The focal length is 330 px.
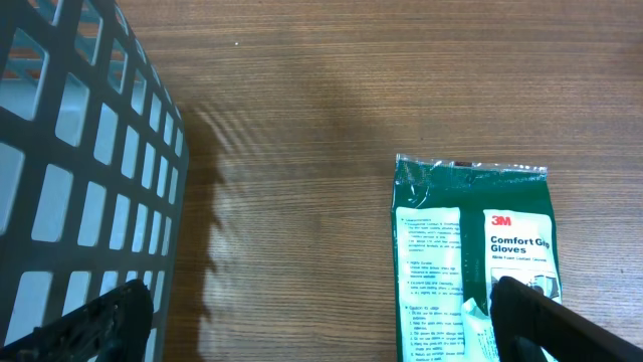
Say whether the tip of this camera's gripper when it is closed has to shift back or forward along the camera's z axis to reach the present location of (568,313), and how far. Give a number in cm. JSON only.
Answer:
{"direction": "back", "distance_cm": 2.6}

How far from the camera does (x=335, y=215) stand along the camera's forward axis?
0.28m

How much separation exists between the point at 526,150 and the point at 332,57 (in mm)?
205

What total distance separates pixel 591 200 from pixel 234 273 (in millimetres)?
317

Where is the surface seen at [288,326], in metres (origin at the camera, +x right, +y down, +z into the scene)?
(-0.027, 0.115, 0.258)

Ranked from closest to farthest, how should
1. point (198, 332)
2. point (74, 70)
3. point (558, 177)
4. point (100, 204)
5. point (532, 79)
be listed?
point (74, 70) < point (100, 204) < point (198, 332) < point (558, 177) < point (532, 79)

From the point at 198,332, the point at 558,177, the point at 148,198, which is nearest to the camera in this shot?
the point at 148,198

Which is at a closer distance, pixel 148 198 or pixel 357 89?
pixel 148 198

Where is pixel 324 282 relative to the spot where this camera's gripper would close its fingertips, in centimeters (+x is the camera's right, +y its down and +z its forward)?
(0.2, 4.8, 17.2)

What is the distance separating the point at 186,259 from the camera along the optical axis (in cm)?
27.3

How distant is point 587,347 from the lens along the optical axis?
0.197ft

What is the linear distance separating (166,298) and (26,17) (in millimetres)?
202

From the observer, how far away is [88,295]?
0.14 metres

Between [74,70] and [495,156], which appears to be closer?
[74,70]

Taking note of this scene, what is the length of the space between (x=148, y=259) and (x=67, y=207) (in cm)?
8.0

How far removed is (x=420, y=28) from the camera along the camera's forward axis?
13.21 inches

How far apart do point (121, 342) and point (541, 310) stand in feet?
0.32

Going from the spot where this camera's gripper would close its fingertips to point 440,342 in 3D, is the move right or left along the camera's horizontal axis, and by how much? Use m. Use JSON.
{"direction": "right", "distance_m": 0.089}

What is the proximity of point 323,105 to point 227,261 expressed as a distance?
0.17 meters

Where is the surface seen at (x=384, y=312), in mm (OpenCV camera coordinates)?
(49, 105, 261)

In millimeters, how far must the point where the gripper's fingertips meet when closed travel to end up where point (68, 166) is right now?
111

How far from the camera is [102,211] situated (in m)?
0.15

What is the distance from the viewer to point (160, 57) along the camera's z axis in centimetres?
32.8

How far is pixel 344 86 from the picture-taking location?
31.7 centimetres

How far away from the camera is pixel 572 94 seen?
1.032ft

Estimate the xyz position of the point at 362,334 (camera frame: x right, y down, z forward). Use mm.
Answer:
(31, 120, 257)
